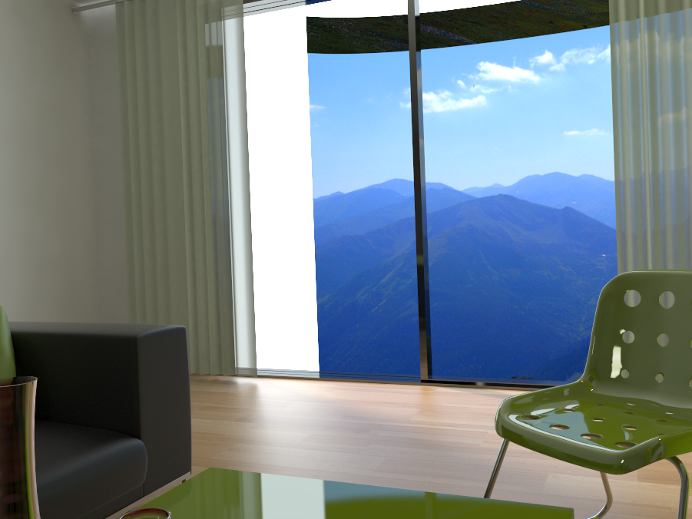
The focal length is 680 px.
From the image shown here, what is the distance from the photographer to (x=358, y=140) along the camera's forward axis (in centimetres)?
1021

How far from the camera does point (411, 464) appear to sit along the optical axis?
103 inches

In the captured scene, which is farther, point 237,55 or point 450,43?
point 450,43

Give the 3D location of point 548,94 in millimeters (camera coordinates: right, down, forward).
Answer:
(2863, -2339, 9644)

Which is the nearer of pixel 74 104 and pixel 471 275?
pixel 74 104

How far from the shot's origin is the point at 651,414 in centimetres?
172

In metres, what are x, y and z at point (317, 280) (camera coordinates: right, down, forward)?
(-0.42, 0.31, 10.13)

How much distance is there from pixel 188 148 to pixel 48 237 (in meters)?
1.12

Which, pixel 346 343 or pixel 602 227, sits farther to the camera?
pixel 346 343

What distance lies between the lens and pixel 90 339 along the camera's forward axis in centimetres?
199

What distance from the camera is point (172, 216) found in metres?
4.50

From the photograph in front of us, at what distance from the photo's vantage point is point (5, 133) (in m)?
4.22

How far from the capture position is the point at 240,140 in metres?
4.30

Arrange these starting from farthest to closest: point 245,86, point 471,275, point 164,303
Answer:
point 471,275 → point 164,303 → point 245,86

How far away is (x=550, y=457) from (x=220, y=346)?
2.41m

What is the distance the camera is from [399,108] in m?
10.2

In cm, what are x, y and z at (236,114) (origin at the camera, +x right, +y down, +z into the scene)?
(-69, -92, 430)

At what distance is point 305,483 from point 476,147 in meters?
9.00

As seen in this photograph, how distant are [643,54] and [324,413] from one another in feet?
7.89

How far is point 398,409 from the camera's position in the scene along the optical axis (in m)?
3.48

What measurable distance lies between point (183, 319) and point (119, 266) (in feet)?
2.38

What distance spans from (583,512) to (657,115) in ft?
7.06

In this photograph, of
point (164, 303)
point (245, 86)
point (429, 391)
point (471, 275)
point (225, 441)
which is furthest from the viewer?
point (471, 275)
